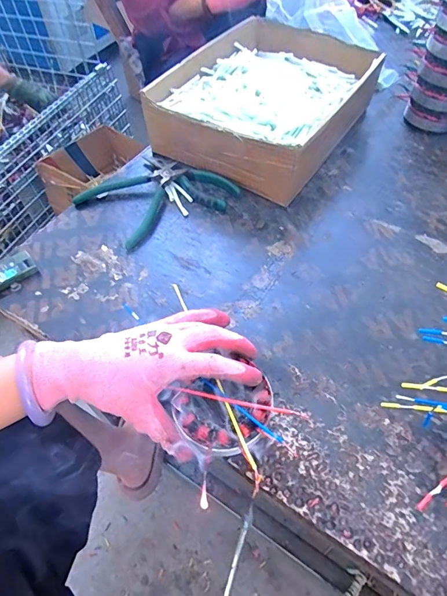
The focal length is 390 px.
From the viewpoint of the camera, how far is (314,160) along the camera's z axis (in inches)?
20.14

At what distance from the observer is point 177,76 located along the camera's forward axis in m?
0.565

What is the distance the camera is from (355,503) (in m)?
0.314

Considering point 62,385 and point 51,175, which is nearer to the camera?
point 62,385

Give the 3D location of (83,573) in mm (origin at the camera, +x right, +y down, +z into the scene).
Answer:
(-275, 539, 758)

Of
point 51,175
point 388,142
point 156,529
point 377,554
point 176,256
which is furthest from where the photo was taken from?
point 51,175

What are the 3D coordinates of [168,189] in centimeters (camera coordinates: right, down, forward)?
(-7.5, -14.8, 52.7)

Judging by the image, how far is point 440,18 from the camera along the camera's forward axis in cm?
53.7

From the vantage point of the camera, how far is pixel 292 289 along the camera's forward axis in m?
0.446

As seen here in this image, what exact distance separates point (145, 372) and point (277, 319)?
0.172 meters

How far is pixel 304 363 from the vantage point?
0.390 metres

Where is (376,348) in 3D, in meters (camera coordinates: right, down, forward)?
(0.158, 0.052, 0.400)

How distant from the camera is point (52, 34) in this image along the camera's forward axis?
4.119 ft

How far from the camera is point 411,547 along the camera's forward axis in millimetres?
296

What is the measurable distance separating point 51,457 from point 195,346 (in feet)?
0.843

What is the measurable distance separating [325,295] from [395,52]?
672mm

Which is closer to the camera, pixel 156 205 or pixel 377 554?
pixel 377 554

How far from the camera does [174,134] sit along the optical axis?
537 millimetres

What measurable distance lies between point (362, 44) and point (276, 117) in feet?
0.812

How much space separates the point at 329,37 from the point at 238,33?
149 mm

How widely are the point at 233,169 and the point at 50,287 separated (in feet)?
0.914

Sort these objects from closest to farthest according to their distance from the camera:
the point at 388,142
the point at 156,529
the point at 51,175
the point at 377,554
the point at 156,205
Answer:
the point at 377,554 < the point at 156,205 < the point at 388,142 < the point at 156,529 < the point at 51,175

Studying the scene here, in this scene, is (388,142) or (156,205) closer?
(156,205)
